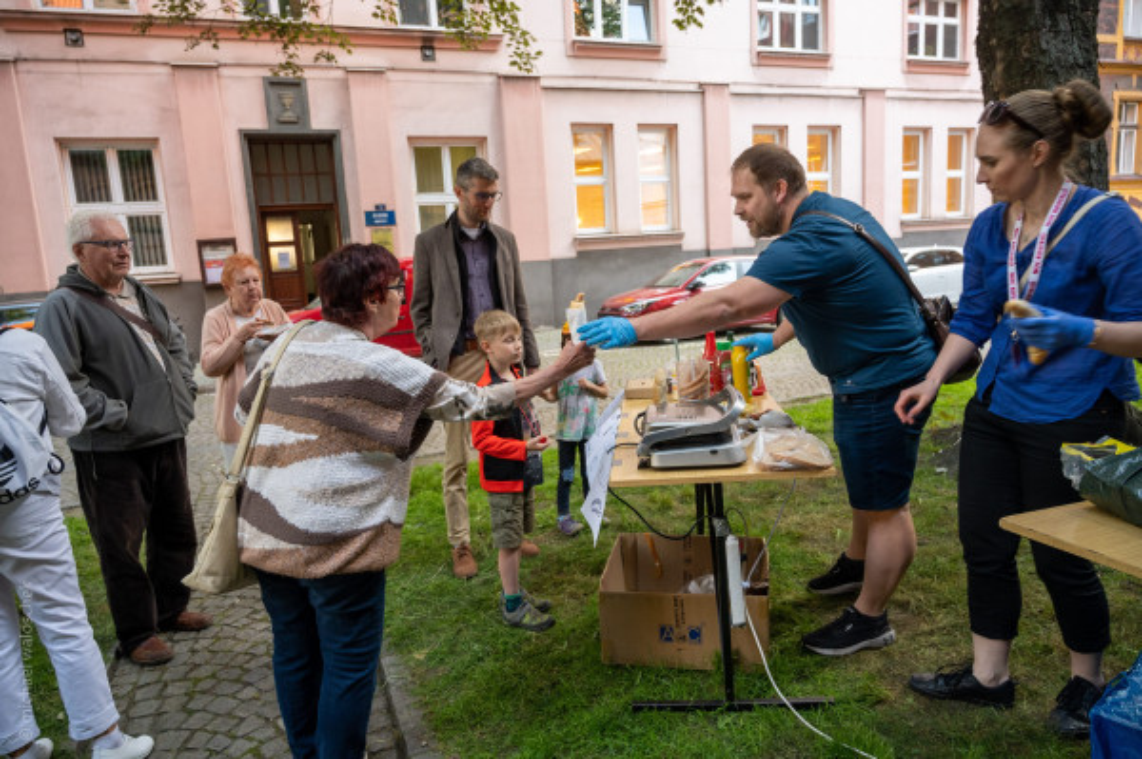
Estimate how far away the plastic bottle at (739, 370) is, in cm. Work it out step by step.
Edges: (740, 345), (745, 402)
Real span ~ 25.5 cm
Apparent span = sqrt((745 - 740)**2 + (402 - 345)**2) = 57 px
Focal length ~ 760 px
Distance from the camera = focal length * real span / apparent span = 760 * 25.5 / 57 = 340.0 cm
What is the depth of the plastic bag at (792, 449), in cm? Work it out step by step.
Edges: (751, 457), (832, 456)
Real span ~ 26.8 cm
Apparent span = sqrt((832 - 751)**2 + (457 - 456)**2) = 81 px
Distance from the camera = focal length * real span / apparent span = 760 * 26.8 / 81 = 251.5 cm
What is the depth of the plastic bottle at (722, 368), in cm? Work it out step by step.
Edges: (726, 340), (720, 390)
Real span ~ 24.0 cm
Apparent span = sqrt((726 - 720)**2 + (390 - 340)**2) = 50 px
Distance from the camera = focal length * real span / apparent span = 760 * 24.0 / 50 = 364.8 cm
